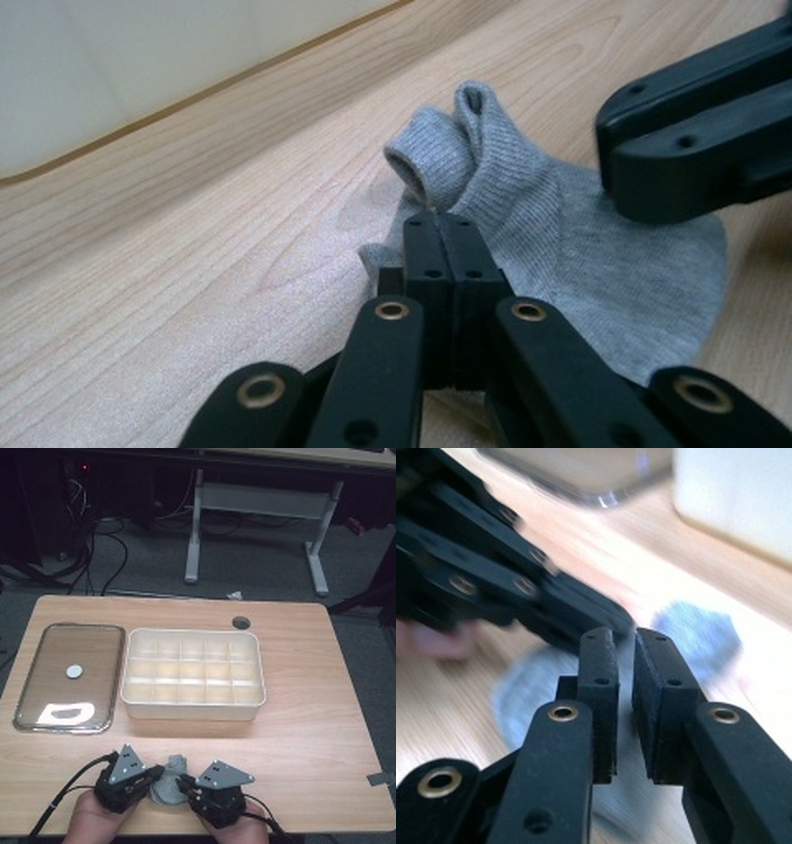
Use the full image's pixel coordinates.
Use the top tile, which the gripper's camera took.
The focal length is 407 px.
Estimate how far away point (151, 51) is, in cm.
13.5
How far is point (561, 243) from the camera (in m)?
0.108
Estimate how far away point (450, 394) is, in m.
0.096
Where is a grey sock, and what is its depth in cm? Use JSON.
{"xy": [568, 232], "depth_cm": 10.8}
